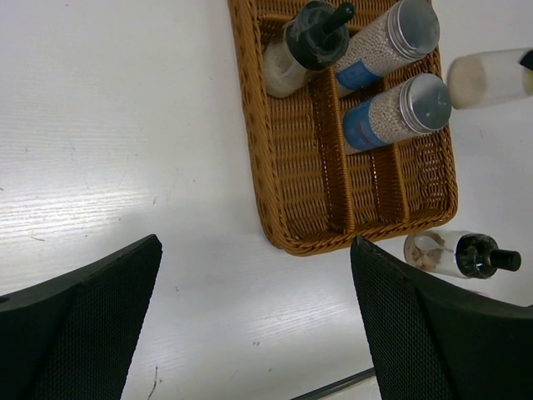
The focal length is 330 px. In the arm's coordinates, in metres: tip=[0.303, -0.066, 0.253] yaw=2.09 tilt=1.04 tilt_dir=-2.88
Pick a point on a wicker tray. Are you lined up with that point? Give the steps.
Wicker tray: at (321, 197)
Spot straight below the gripper: (176, 236)
Error right in the picture ≈ 0.186 m
Error up in the picture ≈ 0.054 m
Picture right, in the arm's axes = (cos(yaw), sin(yaw)) = (cos(2.09), sin(2.09)) = (-0.496, 0.868)
Picture up, in the arm's axes = (-sin(yaw), cos(yaw)) = (-0.868, -0.496)
Move = error right × picture right + error up × picture up = 0.186 × (-0.496, 0.868) + 0.054 × (-0.868, -0.496) = (-0.139, 0.135) m
Goal = tip + move = (0.303, -0.066) + (-0.139, 0.135) = (0.164, 0.069) m
Length of the move = √((-0.139)² + 0.135²) = 0.194 m
Lined up (within 0.02 m)? 0.194 ≥ 0.02, so no
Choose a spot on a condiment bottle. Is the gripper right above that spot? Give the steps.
Condiment bottle: at (311, 42)
Spot straight below the gripper: (176, 236)
Error right in the picture ≈ 0.102 m
Error up in the picture ≈ 0.188 m
Picture right, in the arm's axes = (cos(yaw), sin(yaw)) = (cos(2.09), sin(2.09)) = (-0.496, 0.868)
Picture up, in the arm's axes = (-sin(yaw), cos(yaw)) = (-0.868, -0.496)
Move = error right × picture right + error up × picture up = 0.102 × (-0.496, 0.868) + 0.188 × (-0.868, -0.496) = (-0.214, -0.005) m
Goal = tip + move = (0.303, -0.066) + (-0.214, -0.005) = (0.089, -0.071) m
Length of the move = √((-0.214)² + (-0.005)²) = 0.214 m
Lined up (within 0.02 m)? 0.214 ≥ 0.02, so no
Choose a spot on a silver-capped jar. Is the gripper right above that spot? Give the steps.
Silver-capped jar: at (415, 108)
Spot straight below the gripper: (176, 236)
Error right in the picture ≈ 0.195 m
Error up in the picture ≈ 0.124 m
Picture right, in the arm's axes = (cos(yaw), sin(yaw)) = (cos(2.09), sin(2.09)) = (-0.496, 0.868)
Picture up, in the arm's axes = (-sin(yaw), cos(yaw)) = (-0.868, -0.496)
Move = error right × picture right + error up × picture up = 0.195 × (-0.496, 0.868) + 0.124 × (-0.868, -0.496) = (-0.204, 0.108) m
Goal = tip + move = (0.303, -0.066) + (-0.204, 0.108) = (0.099, 0.042) m
Length of the move = √((-0.204)² + 0.108²) = 0.231 m
Lined up (within 0.02 m)? 0.231 ≥ 0.02, so no
